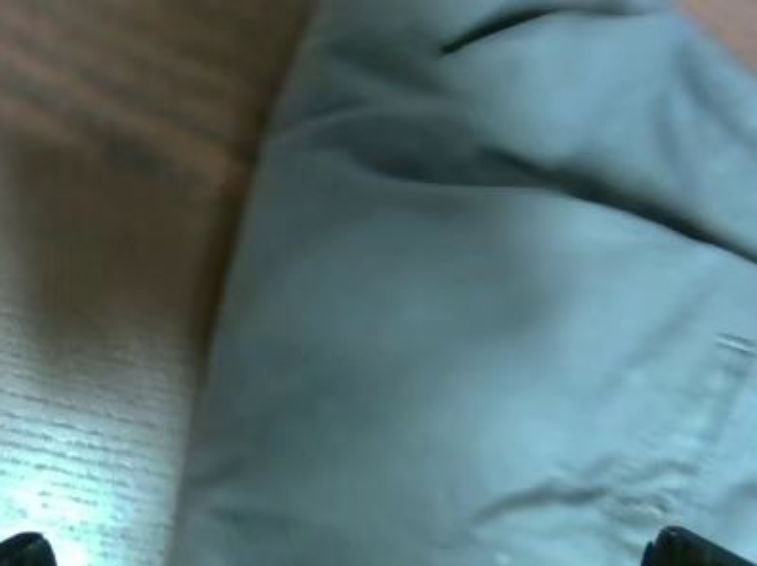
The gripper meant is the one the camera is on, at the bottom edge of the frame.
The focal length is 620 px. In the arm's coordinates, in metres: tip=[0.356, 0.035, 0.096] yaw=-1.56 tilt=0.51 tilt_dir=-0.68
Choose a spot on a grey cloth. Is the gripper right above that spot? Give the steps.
Grey cloth: at (557, 359)
Spot straight below the gripper: (234, 427)
Offset right in the image ≈ 0.118 m
Offset up in the image ≈ 0.019 m
Image right, in the arm's axes = (cos(yaw), sin(yaw)) = (cos(-1.56), sin(-1.56)) = (0.011, -1.000)
Image up, in the arm's axes = (-sin(yaw), cos(yaw)) = (1.000, 0.011)
Move = offset right * image right + offset up * image up = 0.118 * (0.011, -1.000) + 0.019 * (1.000, 0.011) = (0.020, -0.118) m
Target = tip + move = (0.356, 0.035) + (0.020, -0.118) = (0.376, -0.083) m
Length of the move = sqrt(0.020^2 + (-0.118)^2) = 0.120 m
Lined up (within 0.02 m)? 0.120 >= 0.02, so no
